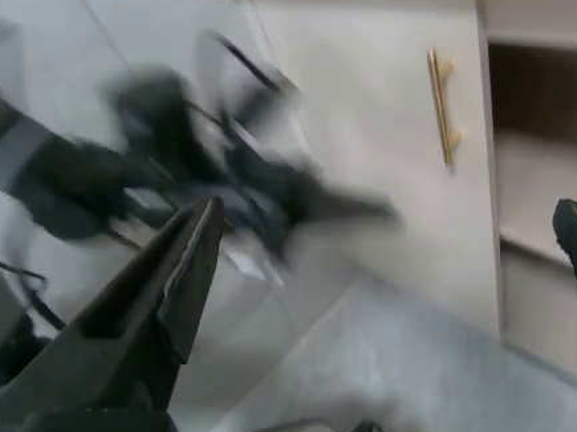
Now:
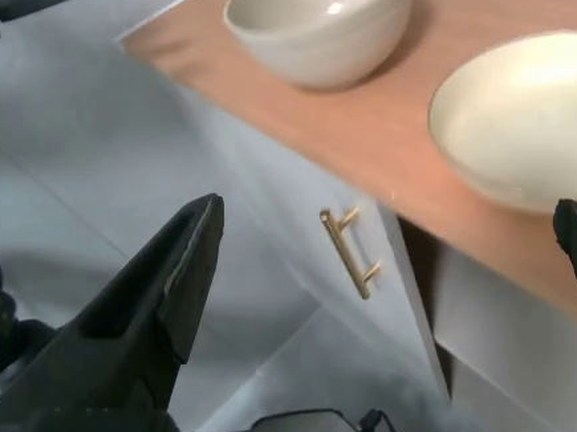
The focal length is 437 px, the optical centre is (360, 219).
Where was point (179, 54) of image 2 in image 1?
out of view
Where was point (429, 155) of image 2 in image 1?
out of view
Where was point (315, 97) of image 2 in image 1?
out of view
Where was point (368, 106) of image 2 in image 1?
out of view
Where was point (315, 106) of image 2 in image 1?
out of view
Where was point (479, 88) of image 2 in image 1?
out of view
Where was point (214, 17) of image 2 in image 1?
out of view
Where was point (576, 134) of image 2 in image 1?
out of view
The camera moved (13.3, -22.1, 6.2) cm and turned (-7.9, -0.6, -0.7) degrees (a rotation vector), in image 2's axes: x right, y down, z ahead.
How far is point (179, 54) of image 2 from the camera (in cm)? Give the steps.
In image 1: out of view, so can't triangulate
Depth by eye ~ 42.8 cm
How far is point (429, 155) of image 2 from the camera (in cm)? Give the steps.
In image 1: out of view, so can't triangulate
Depth by eye ~ 26.9 cm
